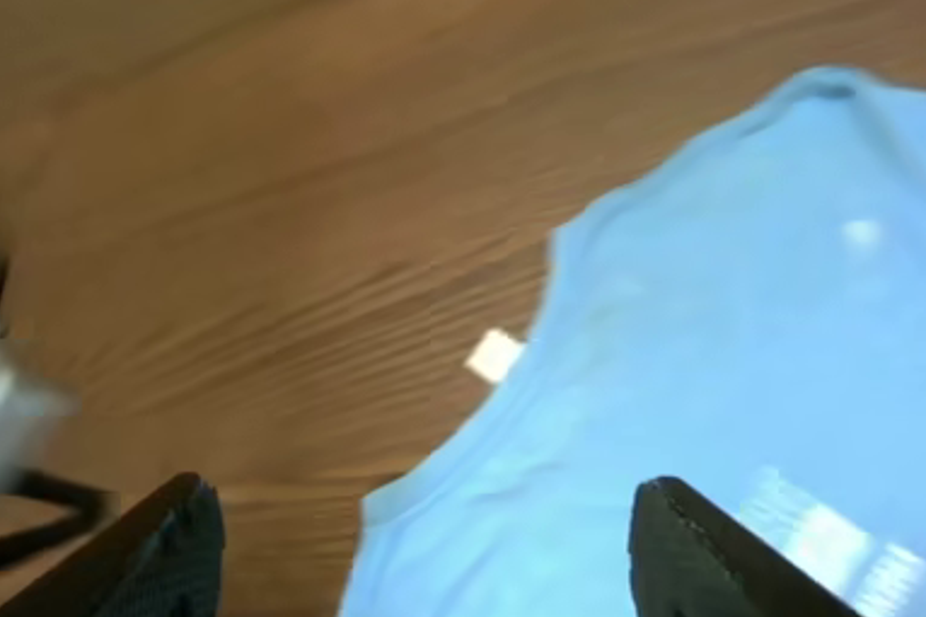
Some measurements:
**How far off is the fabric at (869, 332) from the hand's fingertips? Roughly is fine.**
around 0.35m

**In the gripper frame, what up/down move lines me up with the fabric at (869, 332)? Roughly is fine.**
down 0.13m

